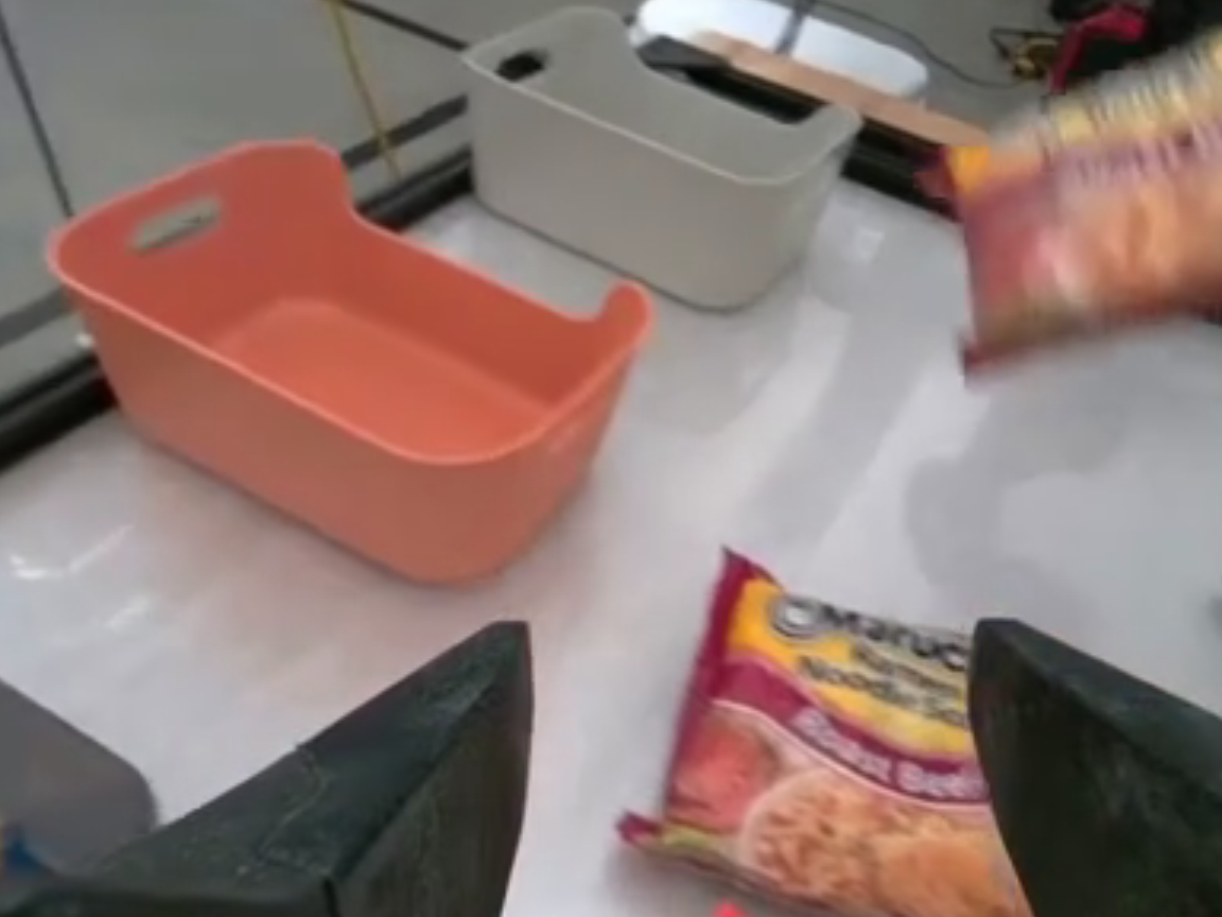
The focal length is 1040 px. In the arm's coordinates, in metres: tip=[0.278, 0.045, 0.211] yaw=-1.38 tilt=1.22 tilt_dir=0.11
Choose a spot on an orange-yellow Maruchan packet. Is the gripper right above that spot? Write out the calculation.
Orange-yellow Maruchan packet: at (825, 788)
Where the gripper would land: below the image
Error right in the image ≈ 0.070 m
Error up in the image ≈ 0.107 m
Image right, in the arm's axes = (cos(yaw), sin(yaw)) = (cos(-1.38), sin(-1.38)) = (0.190, -0.982)
Image up, in the arm's axes = (-sin(yaw), cos(yaw)) = (0.982, 0.190)
Move = error right × image right + error up × image up = 0.070 × (0.190, -0.982) + 0.107 × (0.982, 0.190) = (0.118, -0.048) m
New position = tip + move = (0.278, 0.045) + (0.118, -0.048) = (0.396, -0.003) m
Length of the move = √(0.118² + (-0.048)²) = 0.127 m
Lined up (within 0.02 m)? 0.127 ≥ 0.02, so no
